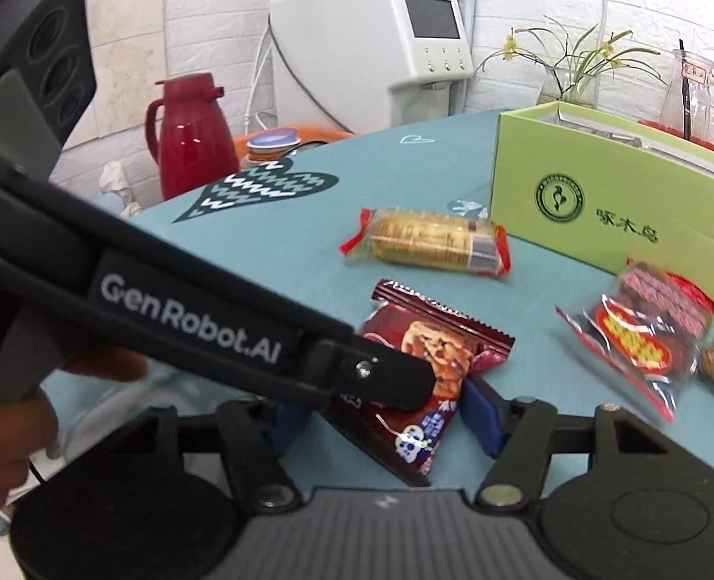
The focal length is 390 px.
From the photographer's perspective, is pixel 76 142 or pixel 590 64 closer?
pixel 590 64

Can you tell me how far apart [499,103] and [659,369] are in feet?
2.527

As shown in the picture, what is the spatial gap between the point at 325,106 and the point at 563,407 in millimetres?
827

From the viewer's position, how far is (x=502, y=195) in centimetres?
26.0

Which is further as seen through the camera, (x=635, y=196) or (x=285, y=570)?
(x=635, y=196)

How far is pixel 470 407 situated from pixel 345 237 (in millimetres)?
177

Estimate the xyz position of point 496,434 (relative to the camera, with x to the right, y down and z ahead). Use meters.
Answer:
(0.037, 0.039, 0.096)

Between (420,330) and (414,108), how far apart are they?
2.353ft

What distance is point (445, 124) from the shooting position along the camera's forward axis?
56.9cm

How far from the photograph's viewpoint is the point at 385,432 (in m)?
0.128

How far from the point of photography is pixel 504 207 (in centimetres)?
26.3

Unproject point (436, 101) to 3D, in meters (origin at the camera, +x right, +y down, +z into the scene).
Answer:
(0.168, -0.417, 0.776)

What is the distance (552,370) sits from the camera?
16.7 centimetres

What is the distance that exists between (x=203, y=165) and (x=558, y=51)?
68.6 centimetres

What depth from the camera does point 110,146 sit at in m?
0.766

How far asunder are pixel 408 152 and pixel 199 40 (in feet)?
2.432

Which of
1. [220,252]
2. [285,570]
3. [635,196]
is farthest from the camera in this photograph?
[220,252]

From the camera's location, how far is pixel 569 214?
0.230 meters

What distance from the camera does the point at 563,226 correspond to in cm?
23.8

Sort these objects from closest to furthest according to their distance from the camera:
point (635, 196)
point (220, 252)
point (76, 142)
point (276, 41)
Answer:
point (635, 196), point (220, 252), point (76, 142), point (276, 41)

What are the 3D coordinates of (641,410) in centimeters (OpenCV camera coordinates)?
(13.1, 5.7, 13.9)

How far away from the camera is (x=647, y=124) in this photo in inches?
18.30

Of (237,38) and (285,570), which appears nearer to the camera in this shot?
(285,570)
